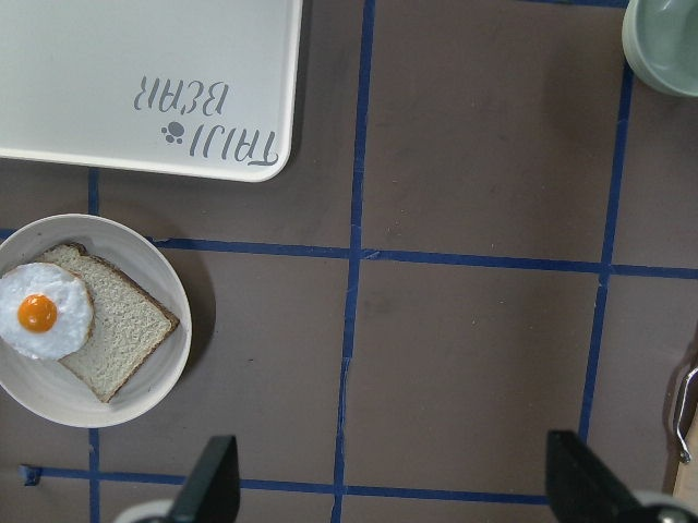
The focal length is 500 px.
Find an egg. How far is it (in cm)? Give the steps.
Position in the image: (47, 313)
Edges: (46, 263), (46, 359)
Size in the image = 359 − 263 = 96 px
Real size ≈ 8.9 cm
Distance from the camera = focal length × real size / size in the image = 500 × 8.9 / 96 = 46.4 cm
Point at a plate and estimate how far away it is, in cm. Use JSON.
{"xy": [41, 386], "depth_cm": 48.0}
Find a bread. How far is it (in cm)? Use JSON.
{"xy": [132, 324], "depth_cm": 46.4}
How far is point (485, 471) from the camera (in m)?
0.504
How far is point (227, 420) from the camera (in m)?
0.497
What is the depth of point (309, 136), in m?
0.461
